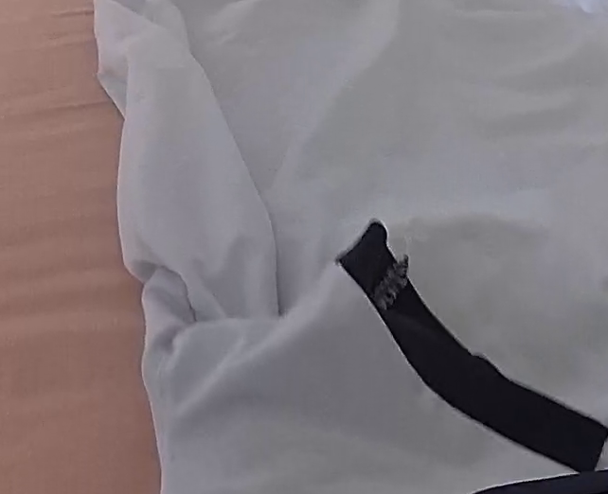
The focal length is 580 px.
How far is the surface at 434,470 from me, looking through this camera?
I'd estimate 153 mm.
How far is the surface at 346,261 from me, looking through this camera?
I'd estimate 191 mm.
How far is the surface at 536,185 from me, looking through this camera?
I'd estimate 236 mm.
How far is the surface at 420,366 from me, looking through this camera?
I'd estimate 168 mm.
